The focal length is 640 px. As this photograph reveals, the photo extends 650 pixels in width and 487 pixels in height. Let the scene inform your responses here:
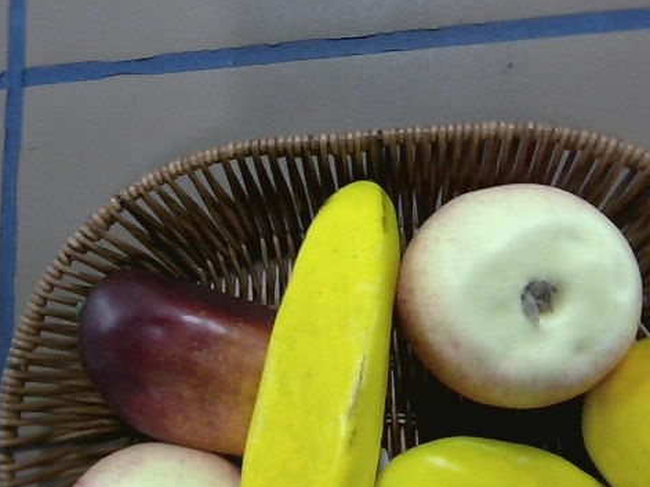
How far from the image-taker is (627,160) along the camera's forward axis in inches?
9.39

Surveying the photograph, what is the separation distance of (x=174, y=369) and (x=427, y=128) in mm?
130

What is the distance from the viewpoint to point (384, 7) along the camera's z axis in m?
0.300

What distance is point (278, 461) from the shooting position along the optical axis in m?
0.190

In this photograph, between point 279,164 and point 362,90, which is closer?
point 279,164

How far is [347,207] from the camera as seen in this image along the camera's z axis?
0.226m

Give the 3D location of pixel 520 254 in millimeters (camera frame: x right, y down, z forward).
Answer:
(62, 3, 204)

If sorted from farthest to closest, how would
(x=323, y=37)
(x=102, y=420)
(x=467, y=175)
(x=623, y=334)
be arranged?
1. (x=323, y=37)
2. (x=102, y=420)
3. (x=467, y=175)
4. (x=623, y=334)

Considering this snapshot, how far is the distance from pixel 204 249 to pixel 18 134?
121 millimetres

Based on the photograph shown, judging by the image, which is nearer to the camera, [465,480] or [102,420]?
[465,480]

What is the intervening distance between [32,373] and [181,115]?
0.135m

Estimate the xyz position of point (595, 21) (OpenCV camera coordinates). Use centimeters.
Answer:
(12.2, -10.0, 28.9)

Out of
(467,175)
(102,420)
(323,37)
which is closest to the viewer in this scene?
(467,175)

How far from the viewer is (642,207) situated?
0.811ft

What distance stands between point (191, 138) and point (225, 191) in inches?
1.99

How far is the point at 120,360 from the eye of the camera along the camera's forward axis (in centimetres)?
23.6

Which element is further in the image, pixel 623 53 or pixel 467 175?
pixel 623 53

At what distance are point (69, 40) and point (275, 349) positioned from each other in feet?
0.689

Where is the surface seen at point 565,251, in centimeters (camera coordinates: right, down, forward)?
(7.5, 0.3, 20.4)

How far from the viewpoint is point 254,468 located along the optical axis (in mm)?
192

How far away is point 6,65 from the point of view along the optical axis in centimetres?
31.9

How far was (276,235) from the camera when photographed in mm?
281

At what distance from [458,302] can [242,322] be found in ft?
0.264
